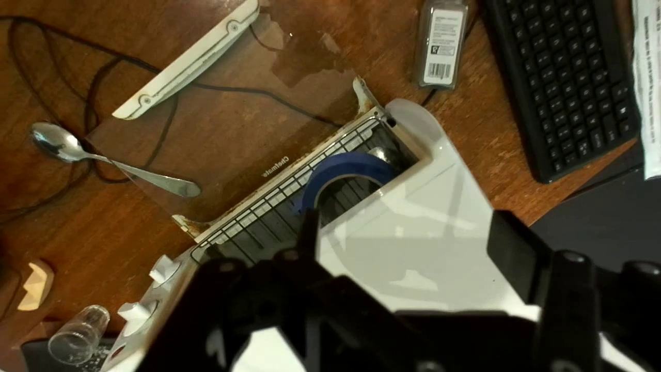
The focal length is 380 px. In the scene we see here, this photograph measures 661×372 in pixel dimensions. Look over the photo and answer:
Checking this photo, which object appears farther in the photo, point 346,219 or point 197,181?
point 197,181

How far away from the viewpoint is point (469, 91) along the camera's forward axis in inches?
18.16

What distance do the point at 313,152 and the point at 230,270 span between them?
32.9 centimetres

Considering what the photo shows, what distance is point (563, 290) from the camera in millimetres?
96

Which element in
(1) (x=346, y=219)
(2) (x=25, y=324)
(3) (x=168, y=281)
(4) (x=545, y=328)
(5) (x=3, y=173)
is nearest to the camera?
(4) (x=545, y=328)

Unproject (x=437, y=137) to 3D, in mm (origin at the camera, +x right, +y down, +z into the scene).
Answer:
(75, -36, 273)

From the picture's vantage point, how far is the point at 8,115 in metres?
0.428

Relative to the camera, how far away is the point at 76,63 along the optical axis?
0.414 meters

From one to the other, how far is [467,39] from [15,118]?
52.4cm

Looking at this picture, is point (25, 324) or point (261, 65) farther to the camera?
point (25, 324)

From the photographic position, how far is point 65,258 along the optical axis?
49.7 centimetres

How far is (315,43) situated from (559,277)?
14.95 inches

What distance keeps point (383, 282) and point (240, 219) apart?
20.6 cm

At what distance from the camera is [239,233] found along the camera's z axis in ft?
1.468

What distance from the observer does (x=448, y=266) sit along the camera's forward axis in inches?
12.04

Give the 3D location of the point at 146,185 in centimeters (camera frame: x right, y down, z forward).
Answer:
(-23.0, -0.2, 46.9)

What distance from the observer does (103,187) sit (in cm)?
46.7
